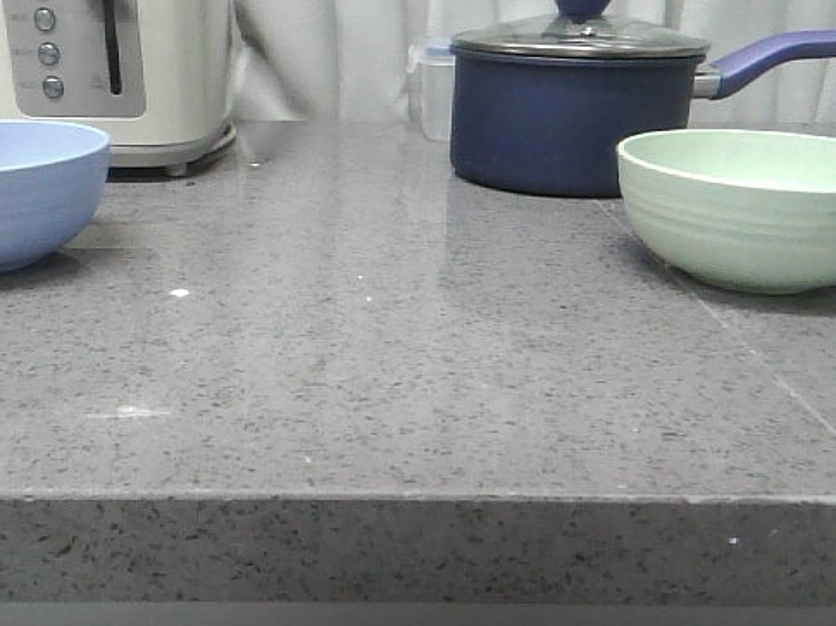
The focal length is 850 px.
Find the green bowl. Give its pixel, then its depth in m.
(766, 212), 0.341 m
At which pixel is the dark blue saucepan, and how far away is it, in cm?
(549, 107), 52.5 cm
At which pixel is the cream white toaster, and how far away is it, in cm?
(131, 43), 54.4 cm
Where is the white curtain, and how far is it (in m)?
(319, 31), 0.838 m
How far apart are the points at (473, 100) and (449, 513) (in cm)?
38.2
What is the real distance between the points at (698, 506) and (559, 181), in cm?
33.4
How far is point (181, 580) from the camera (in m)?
0.255
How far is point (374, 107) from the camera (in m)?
0.823
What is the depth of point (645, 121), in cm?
53.4
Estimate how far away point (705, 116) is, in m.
0.826
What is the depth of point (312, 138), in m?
0.880
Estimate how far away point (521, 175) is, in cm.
54.6
